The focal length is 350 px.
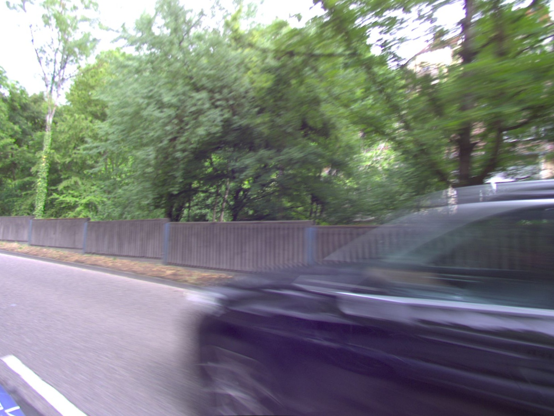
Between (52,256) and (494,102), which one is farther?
(52,256)

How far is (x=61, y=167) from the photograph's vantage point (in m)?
25.0

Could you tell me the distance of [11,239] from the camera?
1334 cm

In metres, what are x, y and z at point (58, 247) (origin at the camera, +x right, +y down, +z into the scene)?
(-7.36, 1.29, 11.25)

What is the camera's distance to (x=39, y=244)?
39.3ft

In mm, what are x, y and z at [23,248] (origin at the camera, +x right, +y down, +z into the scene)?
(-9402, 1465, 12296)

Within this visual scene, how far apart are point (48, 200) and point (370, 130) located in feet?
78.4

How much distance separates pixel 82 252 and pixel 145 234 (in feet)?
10.9

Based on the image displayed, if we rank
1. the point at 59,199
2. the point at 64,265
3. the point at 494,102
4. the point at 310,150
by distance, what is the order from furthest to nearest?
the point at 59,199
the point at 64,265
the point at 310,150
the point at 494,102

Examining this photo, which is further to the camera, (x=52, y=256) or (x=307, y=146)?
(x=52, y=256)

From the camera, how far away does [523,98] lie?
4599 mm

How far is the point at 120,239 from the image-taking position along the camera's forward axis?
9326 mm

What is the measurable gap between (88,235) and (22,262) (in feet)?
8.27

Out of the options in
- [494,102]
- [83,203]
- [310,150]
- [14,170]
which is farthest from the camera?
[14,170]

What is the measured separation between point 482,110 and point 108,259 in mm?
9211

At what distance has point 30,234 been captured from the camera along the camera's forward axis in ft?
40.8

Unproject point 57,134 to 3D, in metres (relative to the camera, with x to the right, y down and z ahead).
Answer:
(-16.60, -5.39, 25.19)

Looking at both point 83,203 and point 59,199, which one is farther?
point 59,199

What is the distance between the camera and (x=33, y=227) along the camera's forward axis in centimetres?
1235

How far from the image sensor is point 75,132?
22.1 m

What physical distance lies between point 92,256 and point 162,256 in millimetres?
3451

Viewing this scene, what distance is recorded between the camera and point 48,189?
23.1 metres

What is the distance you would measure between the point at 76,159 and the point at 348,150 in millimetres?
19307
